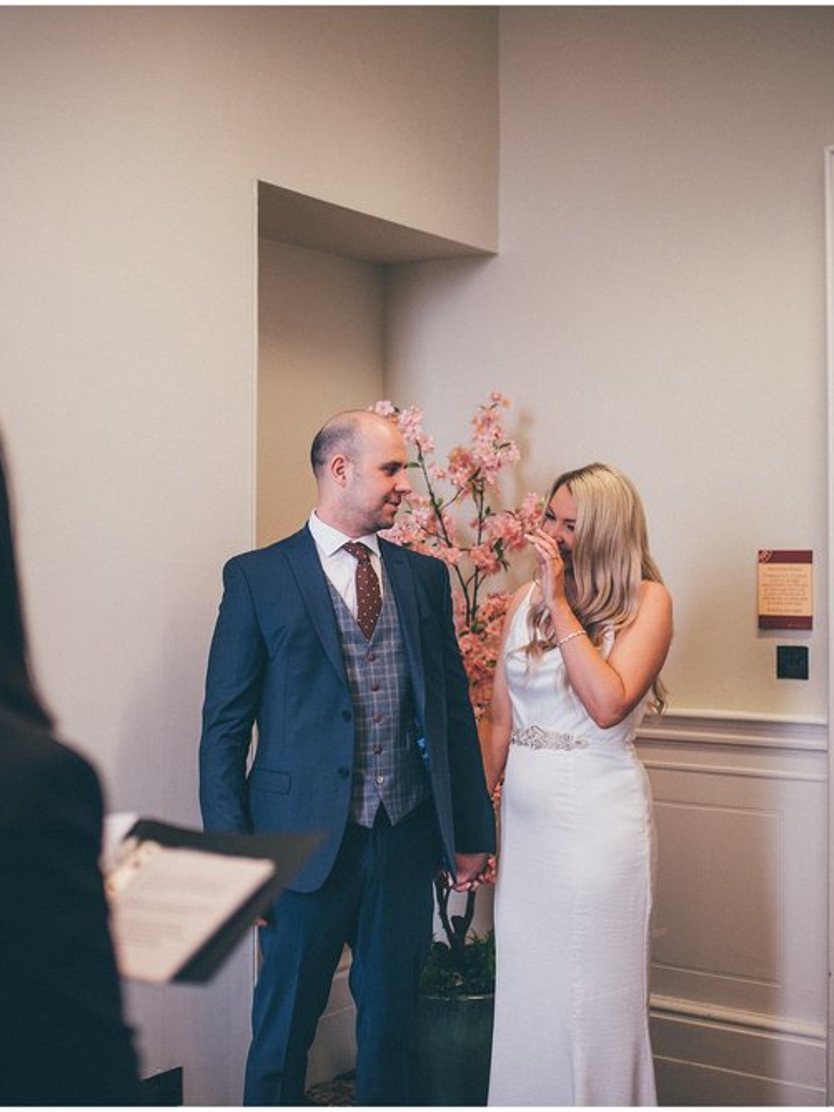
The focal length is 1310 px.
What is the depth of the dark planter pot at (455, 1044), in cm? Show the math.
Edges: (457, 995), (450, 1106)
Actual size ≈ 28.0 cm
Apparent size = √((457 − 450)² + (1106 − 995)²) = 111 px
Depth = focal length × actual size / apparent size = 1310 × 28.0 / 111 = 330.5 cm
